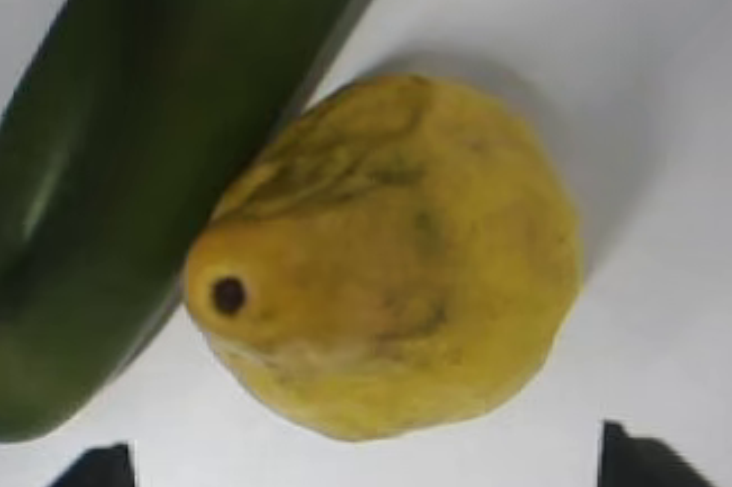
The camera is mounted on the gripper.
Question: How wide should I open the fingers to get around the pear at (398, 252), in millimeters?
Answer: Probably around 70 mm.

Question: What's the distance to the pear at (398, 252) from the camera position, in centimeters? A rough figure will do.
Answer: That's 17 cm.

